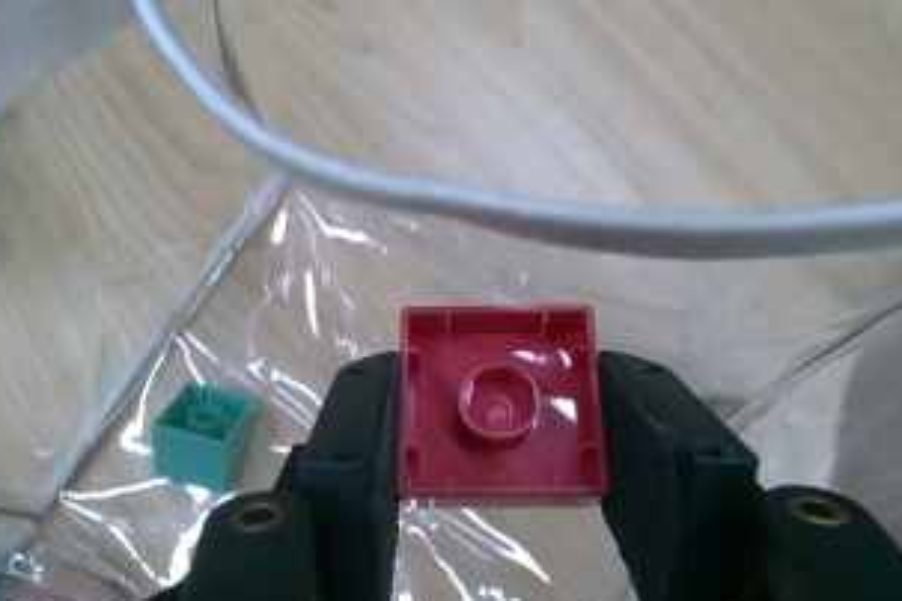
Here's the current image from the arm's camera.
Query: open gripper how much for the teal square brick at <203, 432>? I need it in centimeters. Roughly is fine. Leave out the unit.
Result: 4
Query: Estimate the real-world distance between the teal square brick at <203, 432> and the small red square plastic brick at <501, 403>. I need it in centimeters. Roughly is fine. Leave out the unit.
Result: 19
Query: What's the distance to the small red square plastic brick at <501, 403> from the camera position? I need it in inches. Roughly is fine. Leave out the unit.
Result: 4
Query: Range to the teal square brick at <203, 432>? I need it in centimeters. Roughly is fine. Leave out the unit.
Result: 26
